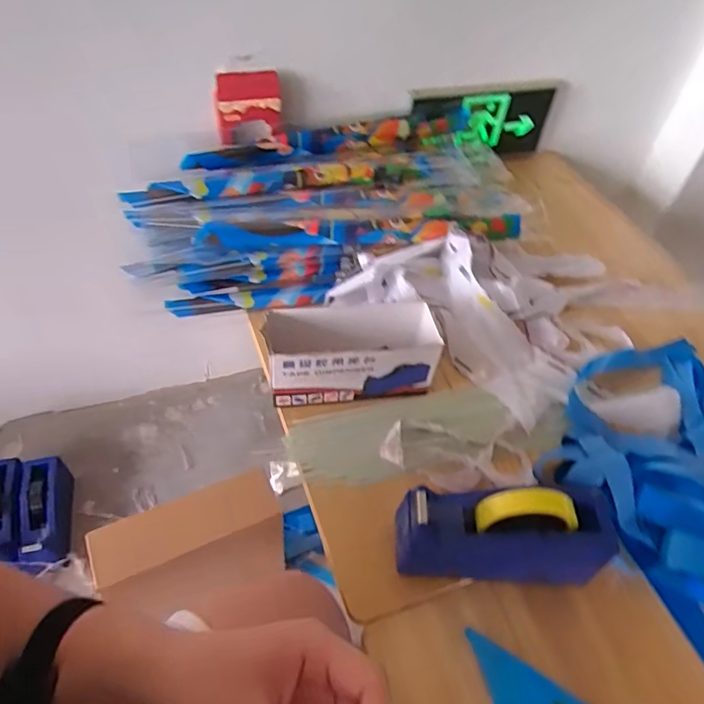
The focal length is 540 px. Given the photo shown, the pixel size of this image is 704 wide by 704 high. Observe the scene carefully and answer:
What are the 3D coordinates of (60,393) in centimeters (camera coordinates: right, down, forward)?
(-60.6, 8.6, 111.3)

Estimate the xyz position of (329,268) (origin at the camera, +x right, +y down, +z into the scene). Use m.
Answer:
(-0.035, -0.130, 0.838)

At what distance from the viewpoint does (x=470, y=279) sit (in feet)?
2.43

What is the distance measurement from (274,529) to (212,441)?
0.47 metres

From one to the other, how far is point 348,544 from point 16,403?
860mm

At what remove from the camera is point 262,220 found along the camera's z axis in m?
0.83

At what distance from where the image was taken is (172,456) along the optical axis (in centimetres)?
116.5

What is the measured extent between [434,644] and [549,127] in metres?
1.02

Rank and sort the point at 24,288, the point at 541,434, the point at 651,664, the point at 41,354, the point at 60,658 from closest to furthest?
the point at 60,658 → the point at 651,664 → the point at 541,434 → the point at 24,288 → the point at 41,354

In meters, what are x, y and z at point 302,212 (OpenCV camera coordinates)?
(-0.078, -0.219, 0.840)

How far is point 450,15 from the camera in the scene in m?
0.75

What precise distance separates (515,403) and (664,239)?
2.967 feet

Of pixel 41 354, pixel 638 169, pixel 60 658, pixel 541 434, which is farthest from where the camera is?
pixel 638 169

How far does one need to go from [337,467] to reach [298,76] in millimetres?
604

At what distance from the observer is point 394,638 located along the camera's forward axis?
0.54 meters

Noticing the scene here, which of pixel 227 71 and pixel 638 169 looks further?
pixel 638 169

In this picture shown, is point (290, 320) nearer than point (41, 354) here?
Yes

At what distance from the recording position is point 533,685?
0.51 m

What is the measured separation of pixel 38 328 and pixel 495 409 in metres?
0.79

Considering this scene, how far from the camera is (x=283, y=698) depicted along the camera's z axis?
26.8 centimetres

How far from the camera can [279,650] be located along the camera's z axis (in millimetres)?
286

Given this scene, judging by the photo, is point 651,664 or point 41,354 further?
point 41,354

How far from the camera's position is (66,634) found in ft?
1.05
